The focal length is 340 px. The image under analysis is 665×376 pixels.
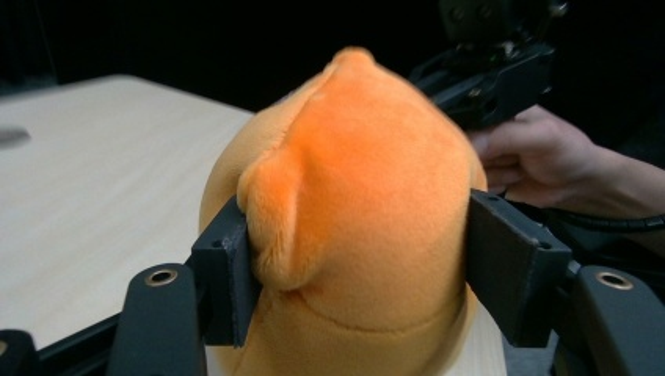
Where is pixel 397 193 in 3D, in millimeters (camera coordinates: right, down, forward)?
(16, 1, 82)

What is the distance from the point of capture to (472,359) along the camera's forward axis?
9.35 inches

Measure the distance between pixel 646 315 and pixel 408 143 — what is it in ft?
0.183

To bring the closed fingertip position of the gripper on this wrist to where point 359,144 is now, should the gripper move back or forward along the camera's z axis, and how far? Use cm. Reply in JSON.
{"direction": "back", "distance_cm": 2.9}

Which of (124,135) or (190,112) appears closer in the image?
(124,135)

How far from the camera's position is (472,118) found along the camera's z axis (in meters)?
0.191

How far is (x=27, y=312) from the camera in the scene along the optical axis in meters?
0.207

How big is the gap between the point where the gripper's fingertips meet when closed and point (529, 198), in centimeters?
19.7

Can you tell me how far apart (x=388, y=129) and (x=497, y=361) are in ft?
0.753

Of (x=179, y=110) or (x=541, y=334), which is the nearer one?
(x=541, y=334)

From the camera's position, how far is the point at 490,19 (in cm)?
19.7

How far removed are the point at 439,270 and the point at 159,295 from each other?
6.4 centimetres

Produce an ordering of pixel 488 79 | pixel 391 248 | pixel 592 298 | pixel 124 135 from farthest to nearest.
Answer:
pixel 124 135 > pixel 488 79 > pixel 391 248 > pixel 592 298

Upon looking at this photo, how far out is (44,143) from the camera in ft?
1.187

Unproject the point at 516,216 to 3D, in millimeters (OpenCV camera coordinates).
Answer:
(43, 7, 80)

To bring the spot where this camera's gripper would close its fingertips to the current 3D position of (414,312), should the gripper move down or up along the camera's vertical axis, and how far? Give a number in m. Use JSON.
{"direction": "down", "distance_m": 0.024}

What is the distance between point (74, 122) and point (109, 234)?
0.225m

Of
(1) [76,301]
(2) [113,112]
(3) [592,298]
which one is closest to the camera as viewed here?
(3) [592,298]

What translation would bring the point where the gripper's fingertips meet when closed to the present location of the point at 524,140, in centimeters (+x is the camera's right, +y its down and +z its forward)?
(10.7, -3.7, 9.1)

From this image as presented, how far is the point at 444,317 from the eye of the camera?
0.302ft

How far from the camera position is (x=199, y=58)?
1045 millimetres

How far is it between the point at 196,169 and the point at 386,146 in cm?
32.9

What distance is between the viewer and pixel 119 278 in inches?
9.41

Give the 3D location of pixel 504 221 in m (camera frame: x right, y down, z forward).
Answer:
(0.039, 0.008, 0.078)

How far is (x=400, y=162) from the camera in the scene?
0.278 ft

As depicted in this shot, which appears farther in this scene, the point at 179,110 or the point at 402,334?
the point at 179,110

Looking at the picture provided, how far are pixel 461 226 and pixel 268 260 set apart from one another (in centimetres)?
5.0
